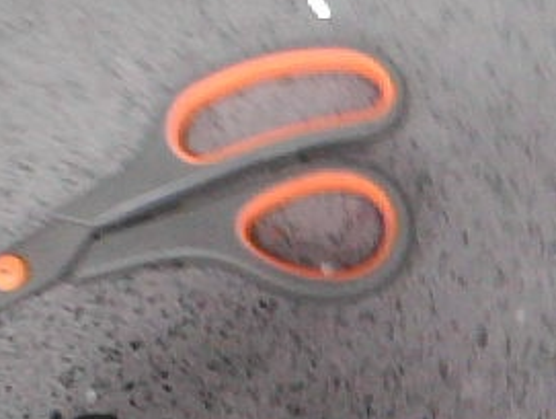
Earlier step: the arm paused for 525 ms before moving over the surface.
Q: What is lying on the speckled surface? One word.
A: Scissors
Q: Is the scissors seen at (x=167, y=210) less than 20cm from the camera? Return JSON.
A: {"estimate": false}
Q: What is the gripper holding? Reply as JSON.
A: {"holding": null}
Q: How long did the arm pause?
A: The arm paused for 525 ms.
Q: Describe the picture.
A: A pair of grey scissors with orange-lined handles and an orange pivot lies on a grey speckled surface, with the blades out of view.
